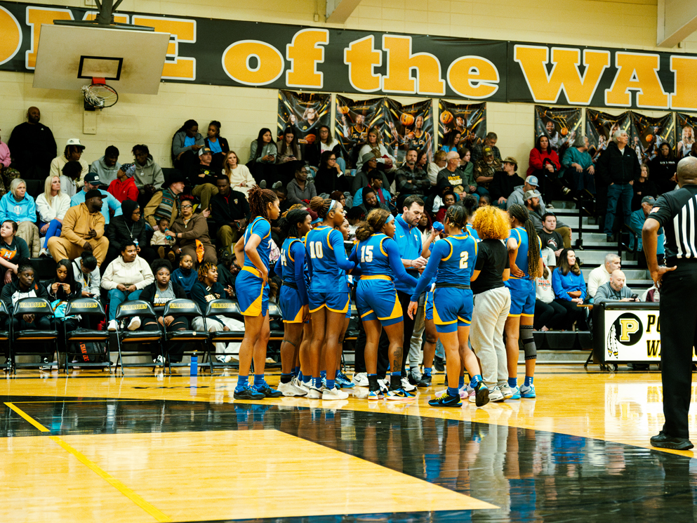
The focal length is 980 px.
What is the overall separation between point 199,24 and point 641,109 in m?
9.05

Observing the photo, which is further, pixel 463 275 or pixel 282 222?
pixel 282 222

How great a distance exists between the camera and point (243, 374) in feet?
28.5

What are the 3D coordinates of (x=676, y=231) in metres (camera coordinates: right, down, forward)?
(2.01, -0.18, 5.96)

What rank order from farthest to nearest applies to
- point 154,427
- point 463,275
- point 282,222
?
point 282,222 → point 463,275 → point 154,427

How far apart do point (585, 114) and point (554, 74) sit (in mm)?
1028

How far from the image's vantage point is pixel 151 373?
12038 millimetres

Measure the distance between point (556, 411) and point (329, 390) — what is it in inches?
76.8

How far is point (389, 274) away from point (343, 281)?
0.49 metres

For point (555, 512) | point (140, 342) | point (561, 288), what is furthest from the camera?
point (561, 288)

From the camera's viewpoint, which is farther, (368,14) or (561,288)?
(368,14)

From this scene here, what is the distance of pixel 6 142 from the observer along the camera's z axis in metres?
16.7

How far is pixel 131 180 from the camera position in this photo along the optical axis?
1573cm

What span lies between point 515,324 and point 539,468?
12.5ft

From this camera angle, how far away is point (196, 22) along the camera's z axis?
17.7m

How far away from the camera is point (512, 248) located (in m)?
8.53

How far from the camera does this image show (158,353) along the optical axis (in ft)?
40.0

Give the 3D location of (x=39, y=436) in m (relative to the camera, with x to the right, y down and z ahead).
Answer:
(-1.92, 1.08, 6.23)

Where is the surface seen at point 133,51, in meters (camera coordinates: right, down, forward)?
(-3.32, -3.23, 15.19)

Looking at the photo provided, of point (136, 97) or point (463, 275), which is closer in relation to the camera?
point (463, 275)

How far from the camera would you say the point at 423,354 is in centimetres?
1033

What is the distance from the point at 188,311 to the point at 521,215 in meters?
4.98

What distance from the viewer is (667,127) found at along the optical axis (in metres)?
19.9
